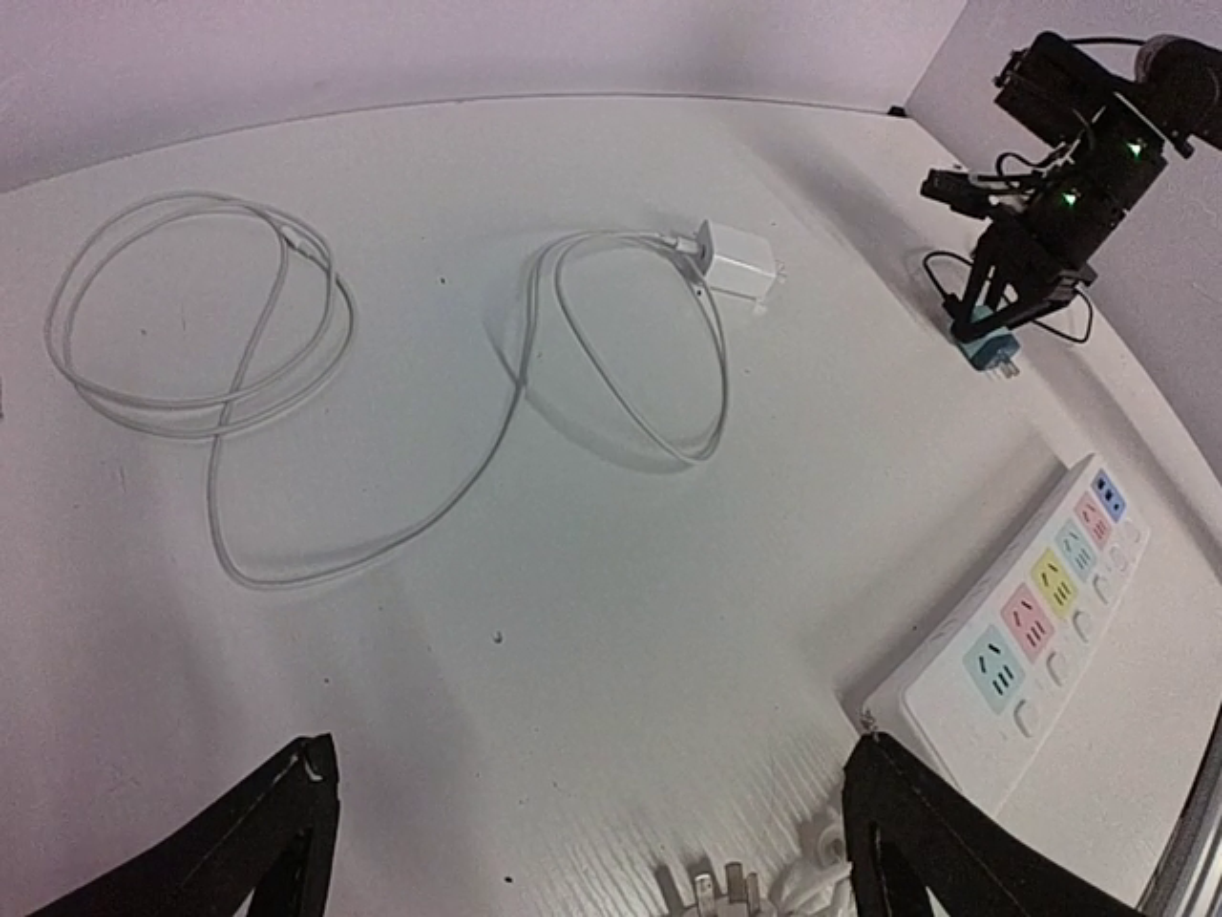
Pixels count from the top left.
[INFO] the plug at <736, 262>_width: 0.048 m
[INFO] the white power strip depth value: 0.237 m
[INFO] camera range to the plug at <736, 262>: 0.364 m
